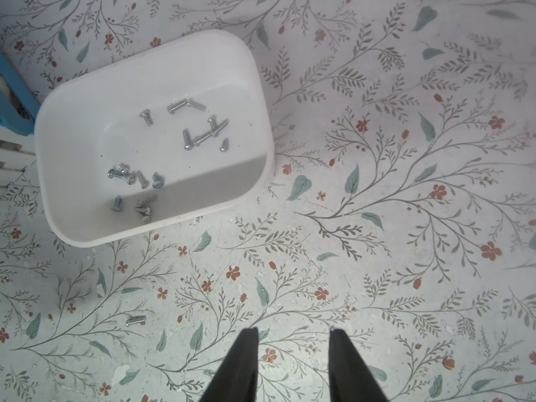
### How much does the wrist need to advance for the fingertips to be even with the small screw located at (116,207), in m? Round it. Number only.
0.20

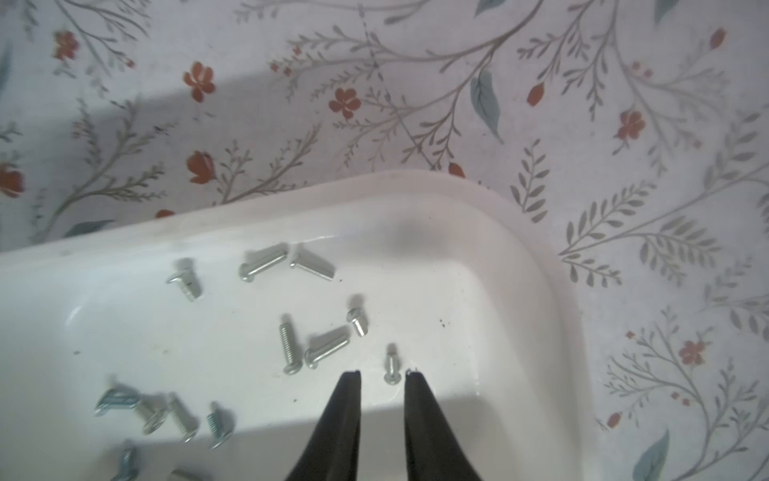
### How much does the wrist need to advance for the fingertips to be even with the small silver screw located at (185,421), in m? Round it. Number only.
0.03

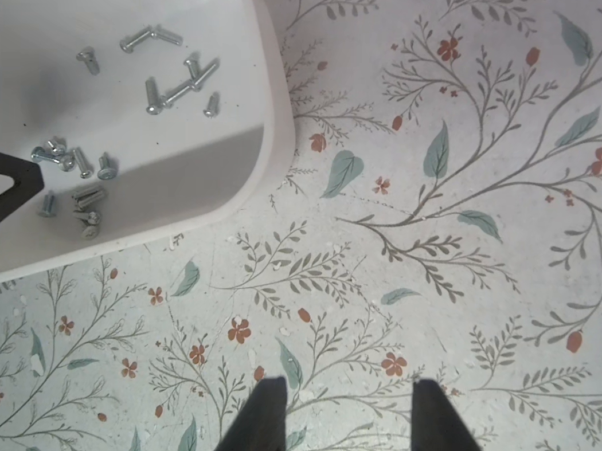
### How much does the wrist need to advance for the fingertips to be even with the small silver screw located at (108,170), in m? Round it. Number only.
0.19

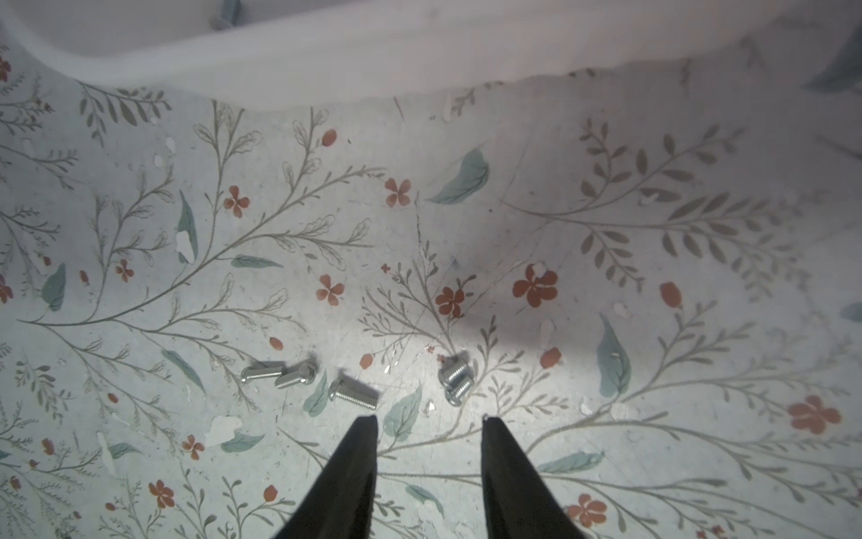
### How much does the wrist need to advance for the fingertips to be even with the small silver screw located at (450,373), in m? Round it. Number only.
0.04

